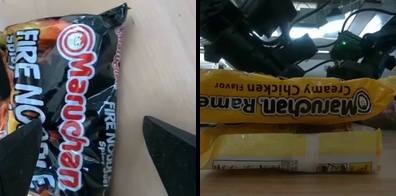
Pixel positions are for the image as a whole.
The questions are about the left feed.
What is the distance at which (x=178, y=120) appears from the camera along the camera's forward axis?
109 mm

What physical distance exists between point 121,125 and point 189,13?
3.09 inches

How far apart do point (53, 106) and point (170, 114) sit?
0.068 meters

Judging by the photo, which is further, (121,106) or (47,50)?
(121,106)

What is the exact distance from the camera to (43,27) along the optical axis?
102mm

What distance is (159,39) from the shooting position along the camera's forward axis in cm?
11.6

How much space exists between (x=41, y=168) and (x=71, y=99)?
44mm

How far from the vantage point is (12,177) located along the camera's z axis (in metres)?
0.064

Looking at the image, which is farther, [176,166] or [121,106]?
[121,106]

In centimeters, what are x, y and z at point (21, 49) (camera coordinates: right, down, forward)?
(-4.7, -3.0, 10.3)

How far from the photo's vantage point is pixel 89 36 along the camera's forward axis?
98 mm

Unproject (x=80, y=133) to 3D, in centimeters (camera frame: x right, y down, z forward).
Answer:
(-1.0, 2.0, 9.9)

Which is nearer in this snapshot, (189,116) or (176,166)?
(176,166)

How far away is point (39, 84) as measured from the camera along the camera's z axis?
0.100m

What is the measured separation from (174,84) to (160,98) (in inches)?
0.45

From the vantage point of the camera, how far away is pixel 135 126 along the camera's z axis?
0.116 metres

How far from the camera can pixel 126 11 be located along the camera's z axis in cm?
11.0
